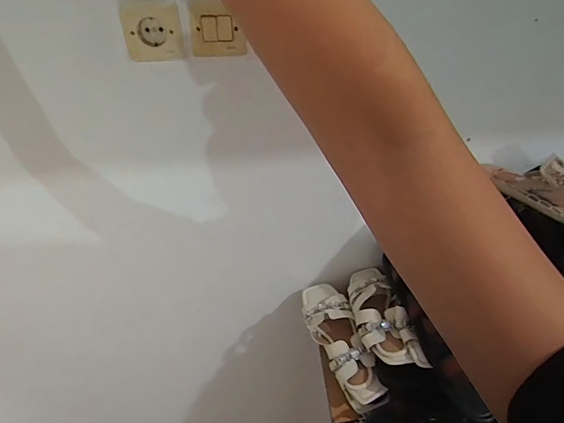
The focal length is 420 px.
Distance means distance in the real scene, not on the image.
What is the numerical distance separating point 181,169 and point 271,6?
575 mm

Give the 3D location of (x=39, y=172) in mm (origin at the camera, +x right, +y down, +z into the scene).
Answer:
(-398, -64, 724)

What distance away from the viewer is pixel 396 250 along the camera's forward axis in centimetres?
23.1

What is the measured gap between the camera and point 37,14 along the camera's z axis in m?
0.590

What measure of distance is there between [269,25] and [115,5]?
1.538ft

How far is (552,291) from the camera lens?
0.643ft

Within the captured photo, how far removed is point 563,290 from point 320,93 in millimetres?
158

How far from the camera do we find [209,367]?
1.092 m

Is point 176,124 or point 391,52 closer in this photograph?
point 391,52

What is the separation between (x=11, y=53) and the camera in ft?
2.036

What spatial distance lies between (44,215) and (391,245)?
72.8 cm

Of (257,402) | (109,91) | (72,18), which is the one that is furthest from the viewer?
(257,402)

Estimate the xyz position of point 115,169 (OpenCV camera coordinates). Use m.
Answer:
(-0.280, -0.072, 0.734)

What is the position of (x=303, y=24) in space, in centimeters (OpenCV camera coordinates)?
(1.1, -9.0, 20.2)

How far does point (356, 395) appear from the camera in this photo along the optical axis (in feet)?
2.436

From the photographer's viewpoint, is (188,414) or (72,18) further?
(188,414)

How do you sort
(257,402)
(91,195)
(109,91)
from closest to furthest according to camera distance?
(109,91) → (91,195) → (257,402)

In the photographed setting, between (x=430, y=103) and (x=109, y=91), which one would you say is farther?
(x=109, y=91)

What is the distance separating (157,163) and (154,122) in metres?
0.078

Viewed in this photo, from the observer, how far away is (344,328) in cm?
81.3

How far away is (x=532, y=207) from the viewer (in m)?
0.681

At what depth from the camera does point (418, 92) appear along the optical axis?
214mm

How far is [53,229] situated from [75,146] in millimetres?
184
